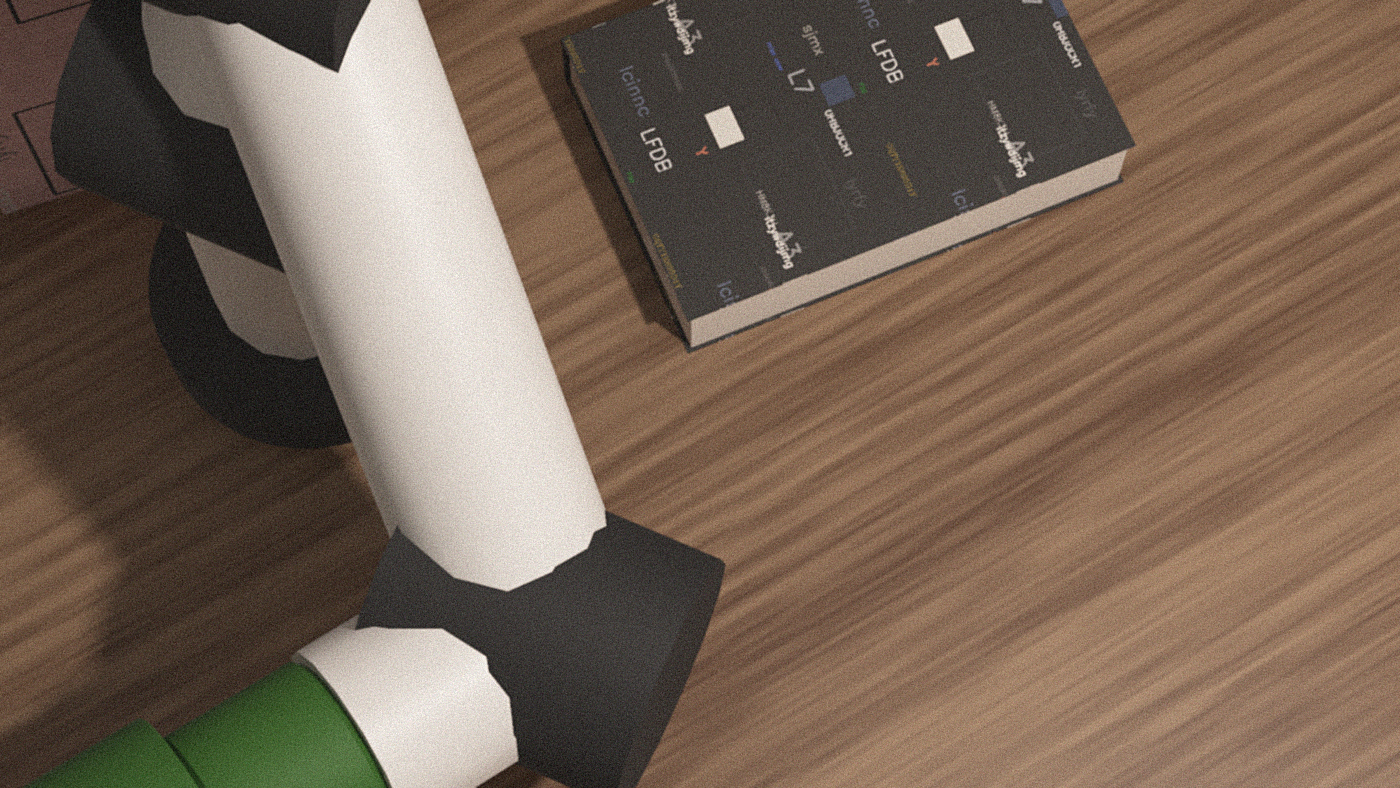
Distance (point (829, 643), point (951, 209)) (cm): 16.2
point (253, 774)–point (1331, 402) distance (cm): 43.3
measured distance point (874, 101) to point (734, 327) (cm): 9.7
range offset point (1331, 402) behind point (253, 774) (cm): 21.2
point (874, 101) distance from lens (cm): 109.1
